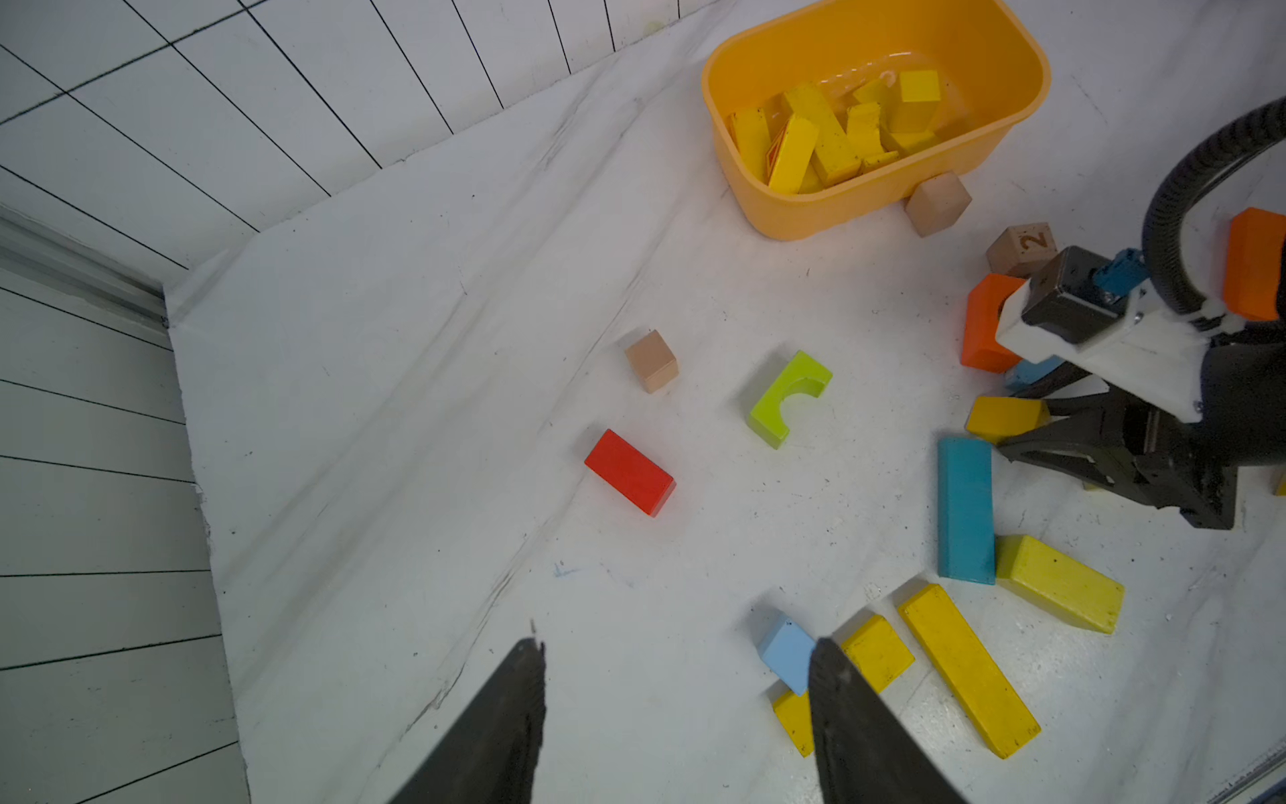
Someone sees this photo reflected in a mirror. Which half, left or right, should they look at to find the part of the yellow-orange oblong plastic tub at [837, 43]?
left
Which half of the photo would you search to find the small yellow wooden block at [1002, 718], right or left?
right
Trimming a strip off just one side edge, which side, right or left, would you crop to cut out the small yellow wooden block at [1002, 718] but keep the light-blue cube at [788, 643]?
right
